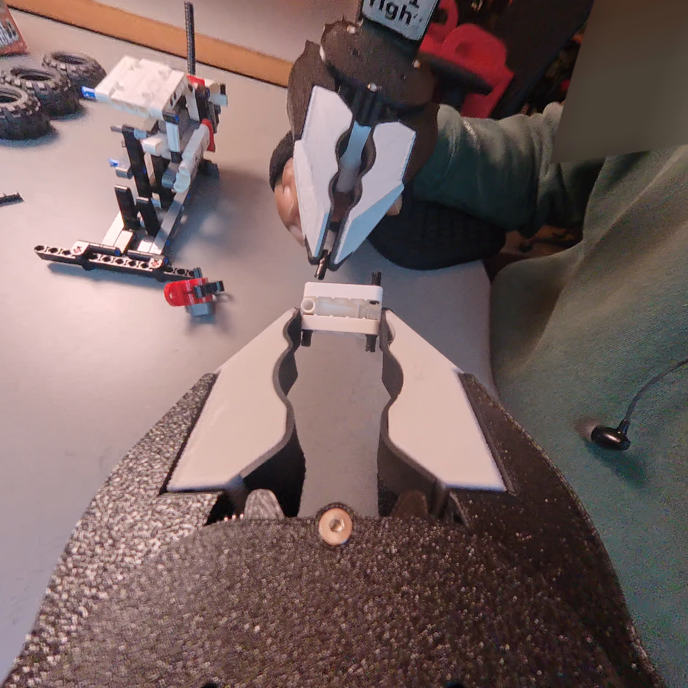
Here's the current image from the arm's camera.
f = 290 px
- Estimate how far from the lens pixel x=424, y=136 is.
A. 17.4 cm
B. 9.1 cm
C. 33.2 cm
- A
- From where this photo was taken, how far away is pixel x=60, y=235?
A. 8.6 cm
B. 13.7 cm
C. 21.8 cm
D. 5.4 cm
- C
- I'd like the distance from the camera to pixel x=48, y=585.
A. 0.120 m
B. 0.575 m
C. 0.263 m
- A
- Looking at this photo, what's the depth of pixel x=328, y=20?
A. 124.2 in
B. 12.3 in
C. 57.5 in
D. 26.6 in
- D
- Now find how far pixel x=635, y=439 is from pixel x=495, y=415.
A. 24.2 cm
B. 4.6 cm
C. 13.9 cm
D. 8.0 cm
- C
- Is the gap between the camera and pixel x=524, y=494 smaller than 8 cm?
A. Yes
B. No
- A
